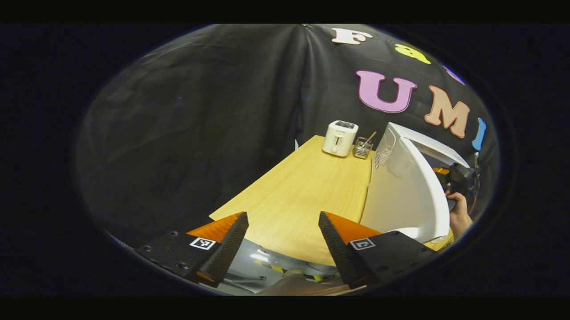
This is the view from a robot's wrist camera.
- Depth of the tabletop at pixel (303, 195) from the viewer?
- approx. 38.7 cm
- Find the depth of point (356, 159).
- approx. 59.0 cm
- Estimate the true distance between the tabletop at pixel (303, 195) and point (387, 182).
- approx. 23.1 cm
- Which sits further from the lens, point (248, 89) or point (366, 241)?
- point (248, 89)
- Estimate the distance that separates point (285, 81) and point (195, 77).
- approx. 41.8 cm
- how far away is point (308, 132) from the camera in this shot
- approx. 81.6 cm
- Determine the distance from point (356, 159) to point (248, 89).
- approx. 55.2 cm
